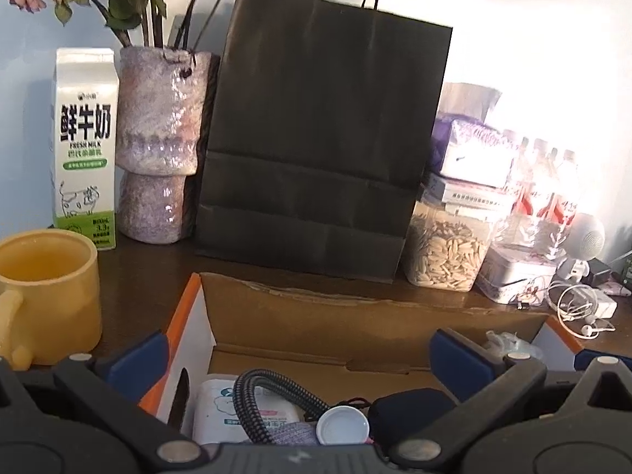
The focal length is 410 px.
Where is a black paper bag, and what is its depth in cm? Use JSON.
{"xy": [325, 101], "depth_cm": 44.6}
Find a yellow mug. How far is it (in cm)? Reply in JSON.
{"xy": [45, 311], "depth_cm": 24.5}
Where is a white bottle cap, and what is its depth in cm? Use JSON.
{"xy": [340, 425], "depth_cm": 21.4}
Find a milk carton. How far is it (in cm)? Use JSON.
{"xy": [84, 103], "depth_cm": 37.7}
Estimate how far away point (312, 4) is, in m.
0.415
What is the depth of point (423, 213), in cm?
49.9
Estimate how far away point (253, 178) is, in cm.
47.1
